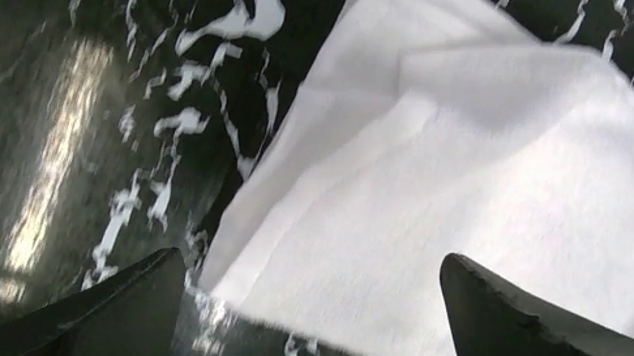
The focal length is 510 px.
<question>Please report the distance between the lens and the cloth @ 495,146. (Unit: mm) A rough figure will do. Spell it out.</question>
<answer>two hundred fifty-seven millimetres</answer>
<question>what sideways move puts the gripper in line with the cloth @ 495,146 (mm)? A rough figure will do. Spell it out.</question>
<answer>right by ninety millimetres</answer>
